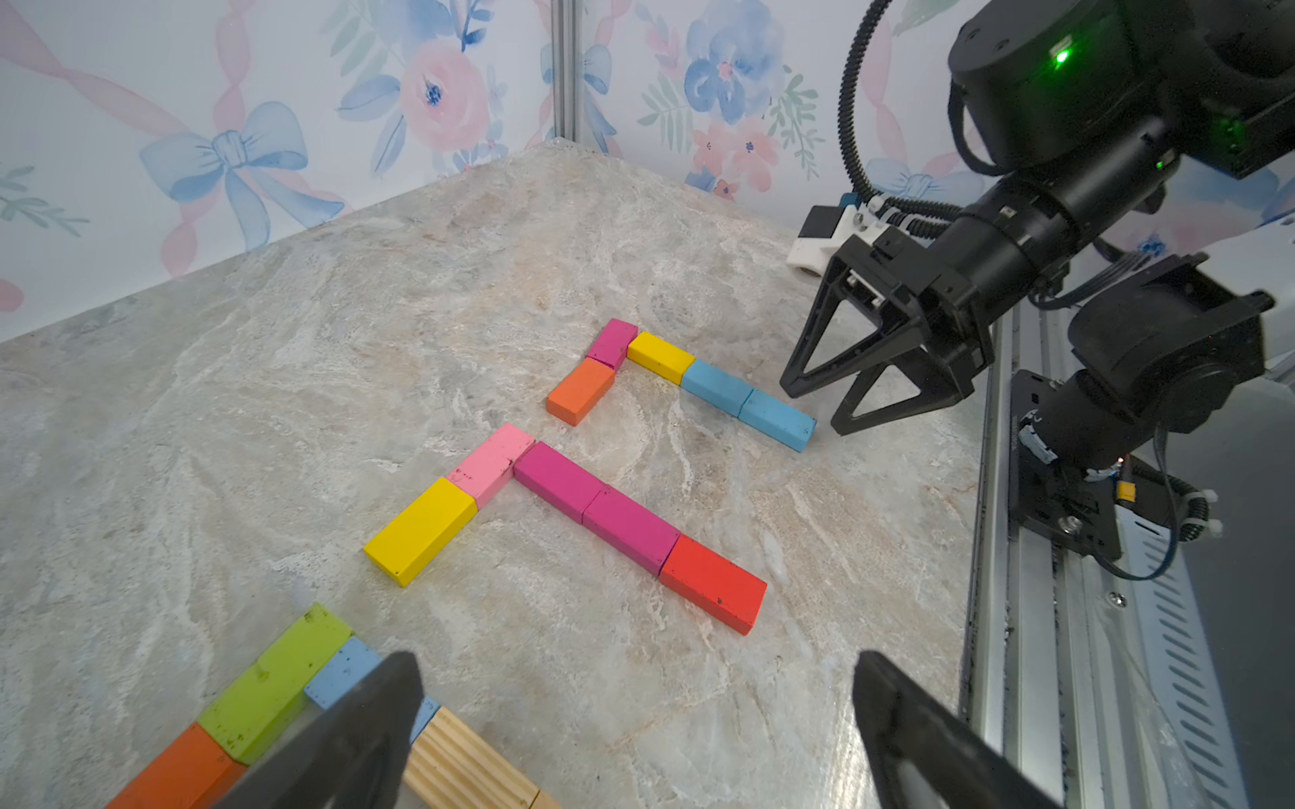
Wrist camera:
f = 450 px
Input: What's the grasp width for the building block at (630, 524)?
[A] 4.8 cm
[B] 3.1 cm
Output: [B]
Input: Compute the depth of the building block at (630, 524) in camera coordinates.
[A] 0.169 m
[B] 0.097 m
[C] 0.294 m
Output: [C]
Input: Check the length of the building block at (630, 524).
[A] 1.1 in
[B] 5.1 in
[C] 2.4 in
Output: [C]
